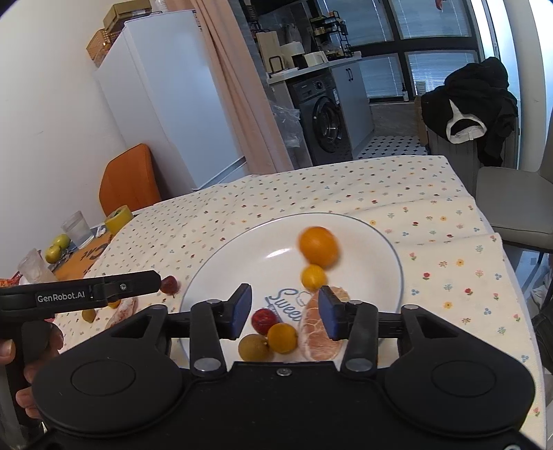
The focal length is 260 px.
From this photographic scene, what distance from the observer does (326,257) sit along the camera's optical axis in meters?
0.249

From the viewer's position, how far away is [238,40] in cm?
101.9

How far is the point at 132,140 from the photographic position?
1144 mm

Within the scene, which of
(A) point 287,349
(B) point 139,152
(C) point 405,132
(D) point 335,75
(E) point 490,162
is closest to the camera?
(A) point 287,349

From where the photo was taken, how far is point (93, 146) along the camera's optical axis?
3.580 feet

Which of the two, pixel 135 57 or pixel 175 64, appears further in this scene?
pixel 175 64

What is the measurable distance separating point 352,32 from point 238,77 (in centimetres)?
185.1

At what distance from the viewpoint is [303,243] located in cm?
25.7

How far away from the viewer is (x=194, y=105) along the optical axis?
1007 mm

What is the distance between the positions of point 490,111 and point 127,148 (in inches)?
69.67

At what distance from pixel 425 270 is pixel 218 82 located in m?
1.204

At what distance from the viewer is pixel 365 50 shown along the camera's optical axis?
6.843 feet

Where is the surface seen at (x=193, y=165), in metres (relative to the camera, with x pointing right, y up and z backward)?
(-0.400, 0.277, -1.055)

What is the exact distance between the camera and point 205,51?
97.9 centimetres

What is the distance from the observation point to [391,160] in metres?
0.430

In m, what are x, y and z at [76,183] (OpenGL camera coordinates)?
(-1.133, 0.251, -1.045)

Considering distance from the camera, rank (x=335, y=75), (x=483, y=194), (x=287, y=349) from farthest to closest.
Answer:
(x=335, y=75), (x=483, y=194), (x=287, y=349)

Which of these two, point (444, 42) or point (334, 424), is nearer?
point (334, 424)

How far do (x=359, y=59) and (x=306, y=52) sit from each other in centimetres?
53.1

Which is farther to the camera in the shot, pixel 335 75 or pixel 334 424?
pixel 335 75

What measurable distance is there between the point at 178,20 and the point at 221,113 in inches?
21.53

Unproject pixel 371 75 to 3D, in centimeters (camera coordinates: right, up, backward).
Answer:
(90.8, 161.6, -225.5)

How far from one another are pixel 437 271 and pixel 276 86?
1.545 meters
